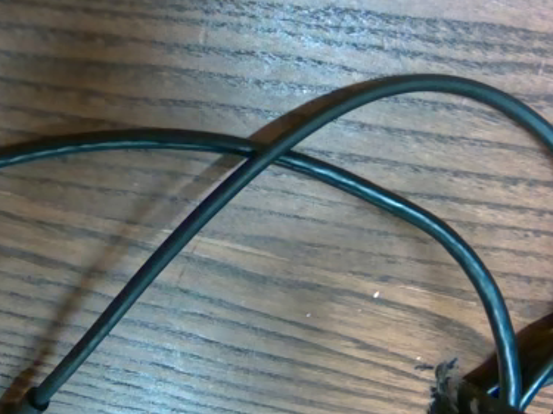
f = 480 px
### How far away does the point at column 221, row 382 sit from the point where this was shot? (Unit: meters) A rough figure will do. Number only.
0.13

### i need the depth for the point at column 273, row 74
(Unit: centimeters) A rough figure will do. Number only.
11

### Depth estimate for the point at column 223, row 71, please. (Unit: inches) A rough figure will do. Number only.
4

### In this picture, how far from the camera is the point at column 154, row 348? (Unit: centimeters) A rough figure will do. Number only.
13

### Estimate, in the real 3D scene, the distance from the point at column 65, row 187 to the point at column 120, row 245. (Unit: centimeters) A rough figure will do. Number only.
2

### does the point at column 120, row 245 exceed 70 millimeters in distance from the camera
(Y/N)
Y

